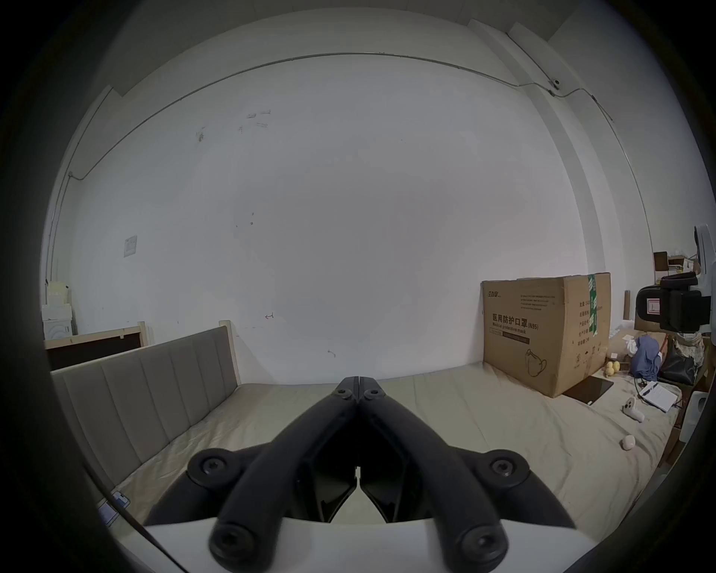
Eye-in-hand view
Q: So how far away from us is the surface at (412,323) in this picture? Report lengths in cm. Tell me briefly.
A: Looks like 113.5cm.
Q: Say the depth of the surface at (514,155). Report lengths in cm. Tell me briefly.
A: 115.9cm, roughly.
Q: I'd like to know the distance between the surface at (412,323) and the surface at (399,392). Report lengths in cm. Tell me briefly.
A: Just about 39.1cm.
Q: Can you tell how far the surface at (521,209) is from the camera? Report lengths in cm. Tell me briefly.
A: Roughly 115.9cm from the viewpoint.
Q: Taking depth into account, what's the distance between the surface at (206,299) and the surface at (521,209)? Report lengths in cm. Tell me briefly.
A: 221.1cm
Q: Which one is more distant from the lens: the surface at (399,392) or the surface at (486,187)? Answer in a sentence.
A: The farther one is the surface at (486,187).
